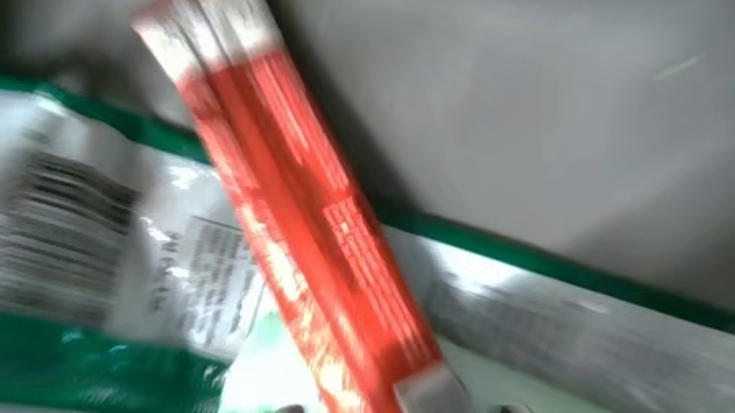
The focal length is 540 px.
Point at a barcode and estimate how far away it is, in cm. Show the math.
Pixel: (40, 272)
Opposite edges: (31, 313), (72, 162)
Size in pixels = sqrt((72 - 31)^2 + (313 - 162)^2) = 156 px
Physical size ≈ 3.7 cm
Depth = focal length * physical size / size in pixels = 540 * 3.7 / 156 = 12.8 cm
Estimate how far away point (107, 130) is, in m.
0.14
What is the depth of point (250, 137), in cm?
12.2
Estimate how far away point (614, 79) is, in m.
0.13
